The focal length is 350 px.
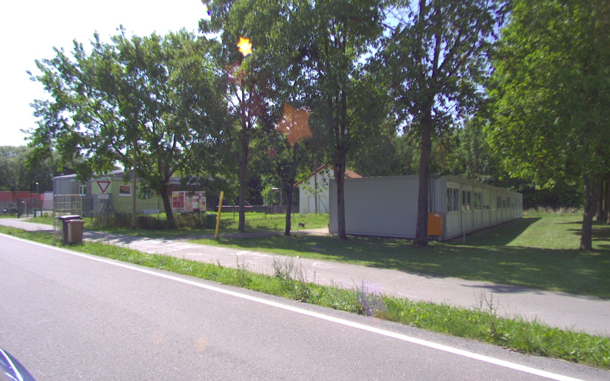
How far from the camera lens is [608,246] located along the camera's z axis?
13.0 metres

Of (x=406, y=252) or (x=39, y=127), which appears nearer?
(x=406, y=252)

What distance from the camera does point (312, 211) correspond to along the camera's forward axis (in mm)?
36336

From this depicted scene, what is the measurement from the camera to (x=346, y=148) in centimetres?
1415

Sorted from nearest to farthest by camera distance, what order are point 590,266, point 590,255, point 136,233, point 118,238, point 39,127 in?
point 590,266 → point 590,255 → point 118,238 → point 136,233 → point 39,127

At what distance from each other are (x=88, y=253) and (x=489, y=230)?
2289 cm

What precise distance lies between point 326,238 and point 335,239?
100 cm

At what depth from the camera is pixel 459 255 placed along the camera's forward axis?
11.4 metres

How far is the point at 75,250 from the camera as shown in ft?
34.9

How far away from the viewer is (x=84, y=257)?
9.39 m

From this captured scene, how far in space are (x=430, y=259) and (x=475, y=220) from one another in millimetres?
12656

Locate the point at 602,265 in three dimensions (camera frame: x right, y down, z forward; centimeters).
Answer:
(751, 185, 912)

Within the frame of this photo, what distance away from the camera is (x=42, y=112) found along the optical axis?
20.0m

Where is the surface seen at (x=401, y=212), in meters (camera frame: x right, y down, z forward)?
(4.55, 1.01, 16.76)

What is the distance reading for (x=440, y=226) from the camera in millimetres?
15164

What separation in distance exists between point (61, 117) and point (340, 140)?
18020 mm

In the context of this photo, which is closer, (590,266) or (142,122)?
(590,266)

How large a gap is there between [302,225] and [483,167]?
38.2 metres

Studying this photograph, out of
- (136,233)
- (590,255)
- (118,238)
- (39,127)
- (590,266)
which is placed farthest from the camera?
(39,127)

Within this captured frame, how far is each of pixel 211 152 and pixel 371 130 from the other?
7823 mm

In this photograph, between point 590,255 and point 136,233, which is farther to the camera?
point 136,233

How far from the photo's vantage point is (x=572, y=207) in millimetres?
51265

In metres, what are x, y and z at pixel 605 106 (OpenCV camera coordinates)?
(7.52, -2.06, 9.09)
